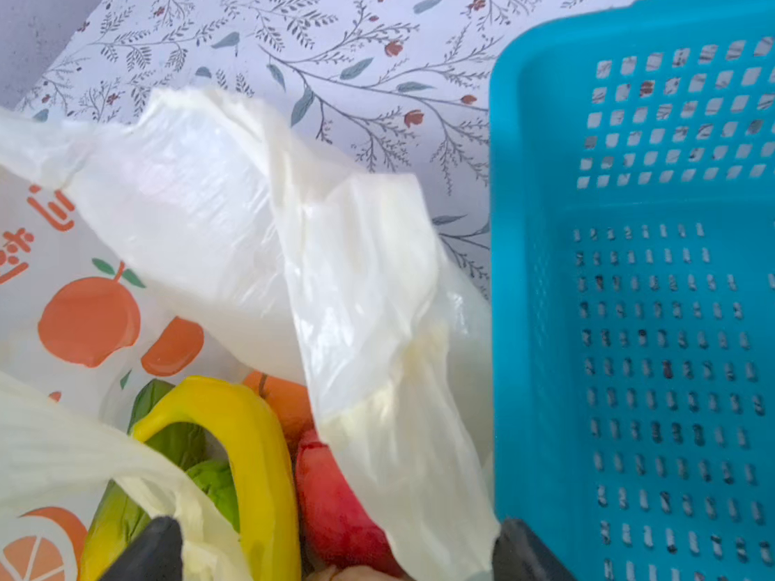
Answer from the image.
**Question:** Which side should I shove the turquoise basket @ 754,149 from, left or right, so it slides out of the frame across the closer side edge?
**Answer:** Left.

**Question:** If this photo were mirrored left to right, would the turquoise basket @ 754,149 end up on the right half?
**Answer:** No.

